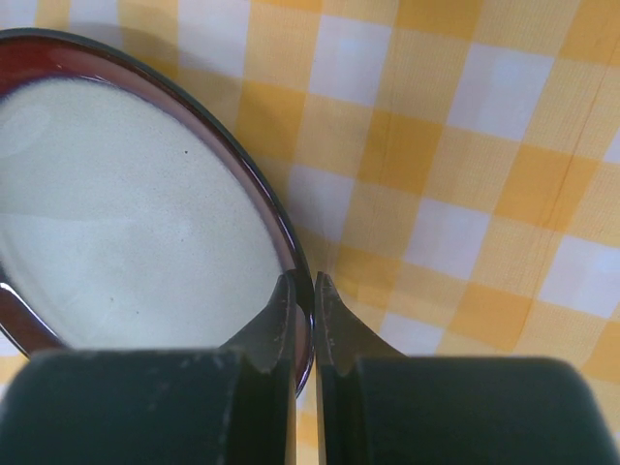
[INFO] depth reading for the spot at pixel (597, 153): 120 mm
[INFO] depth of the spot at pixel (286, 250): 142 mm
[INFO] the spot at pixel (302, 155) to the spot at pixel (512, 300) straight line: 101 mm
[INFO] the spot at pixel (93, 229) distance from the spot at pixel (597, 153): 206 mm
